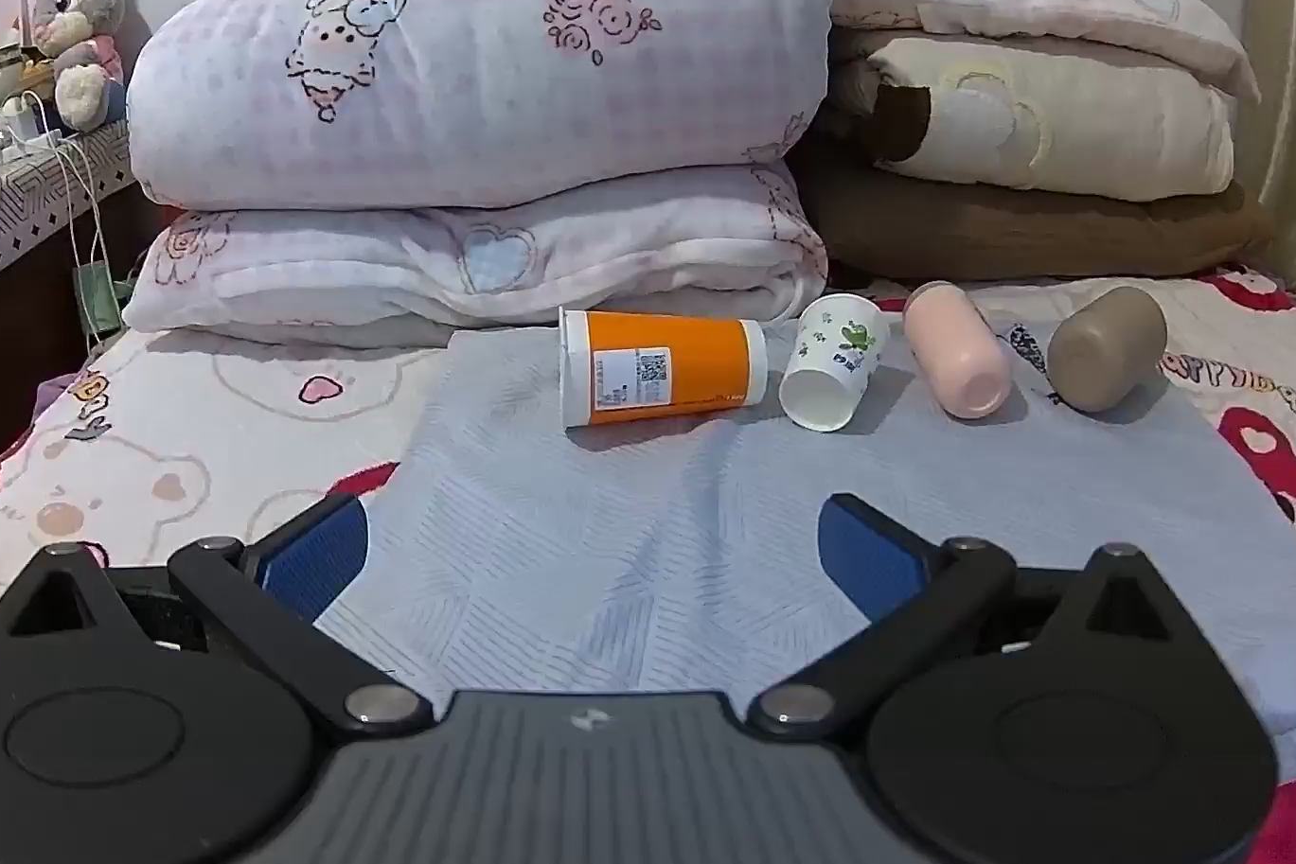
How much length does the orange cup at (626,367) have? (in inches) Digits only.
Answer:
5.4
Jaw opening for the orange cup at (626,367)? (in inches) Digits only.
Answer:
2.6
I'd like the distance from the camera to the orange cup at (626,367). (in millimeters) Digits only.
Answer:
446
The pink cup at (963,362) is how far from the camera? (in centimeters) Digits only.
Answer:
43.5
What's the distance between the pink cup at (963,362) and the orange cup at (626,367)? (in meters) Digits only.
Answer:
0.233
